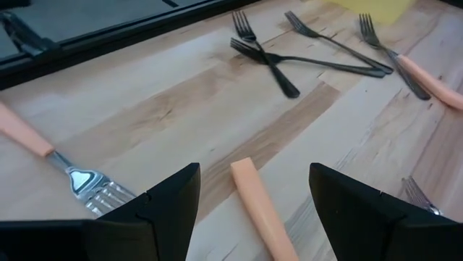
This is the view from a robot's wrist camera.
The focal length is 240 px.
Q: Are both of these false from the camera's view: 'the handle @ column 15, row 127 is right of the gripper' and 'the gripper is left of the handle'?
A: yes
Q: Viewed in portrait after a clockwise quarter-turn, does the handle lie toward the bottom or top?
A: top
